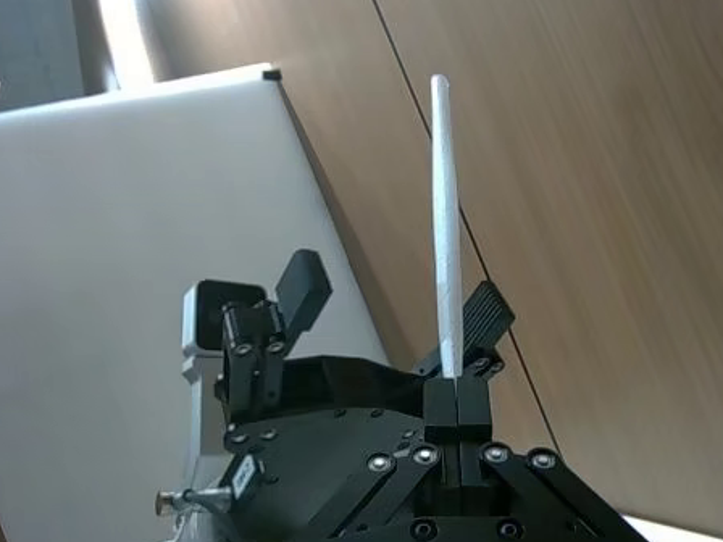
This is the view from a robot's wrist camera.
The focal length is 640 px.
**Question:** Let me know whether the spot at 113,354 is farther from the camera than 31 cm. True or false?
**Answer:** true

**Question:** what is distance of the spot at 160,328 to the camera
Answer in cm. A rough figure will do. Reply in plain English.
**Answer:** Its depth is about 79 cm.

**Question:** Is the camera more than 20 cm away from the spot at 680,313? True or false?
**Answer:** true

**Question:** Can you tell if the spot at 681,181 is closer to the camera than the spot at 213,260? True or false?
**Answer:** true

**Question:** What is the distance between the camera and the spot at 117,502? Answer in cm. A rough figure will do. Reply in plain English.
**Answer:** Around 75 cm.

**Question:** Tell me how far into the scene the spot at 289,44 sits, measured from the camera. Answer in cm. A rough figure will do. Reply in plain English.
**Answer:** Its depth is about 80 cm.

